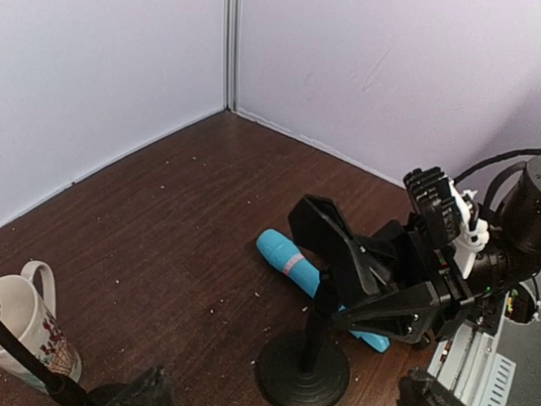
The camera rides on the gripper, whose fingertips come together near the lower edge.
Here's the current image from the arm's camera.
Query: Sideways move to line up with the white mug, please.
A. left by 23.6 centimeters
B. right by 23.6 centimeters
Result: A.
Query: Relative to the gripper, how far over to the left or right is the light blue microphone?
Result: Left by 0.9 centimeters
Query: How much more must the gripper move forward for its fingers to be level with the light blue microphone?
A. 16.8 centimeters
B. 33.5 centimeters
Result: B.
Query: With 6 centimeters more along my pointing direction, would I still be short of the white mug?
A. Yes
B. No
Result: A.
